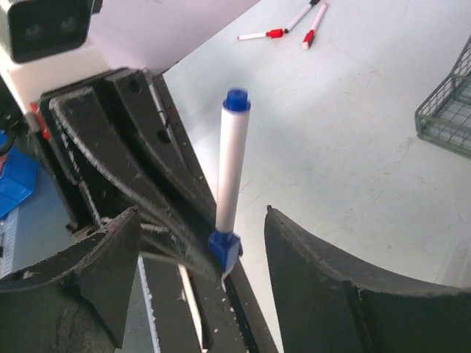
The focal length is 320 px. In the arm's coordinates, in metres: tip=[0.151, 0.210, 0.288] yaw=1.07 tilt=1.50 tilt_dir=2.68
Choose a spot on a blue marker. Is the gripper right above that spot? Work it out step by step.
Blue marker: pixel (223, 244)
Spot straight below the gripper: (328, 314)
Offset right in the image ≈ 0.001 m
Offset up in the image ≈ -0.010 m, after correcting for the viewing angle (in raw pixels, the point is above the landing spot)
Image right, in the arm's axes = (cos(yaw), sin(yaw)) = (cos(1.07), sin(1.07)) = (0.480, 0.877)
Image up, in the arm's axes = (-sin(yaw), cos(yaw)) = (-0.877, 0.480)
Move = offset right × image right + offset up × image up = 0.001 × (0.480, 0.877) + (-0.010) × (-0.877, 0.480) = (0.009, -0.004) m
Goal = tip + move = (0.151, 0.210) + (0.009, -0.004) = (0.160, 0.206) m
Distance to move = √(0.009² + (-0.004)²) = 0.010 m
Lined up (within 0.02 m)? 0.010 < 0.02, so yes
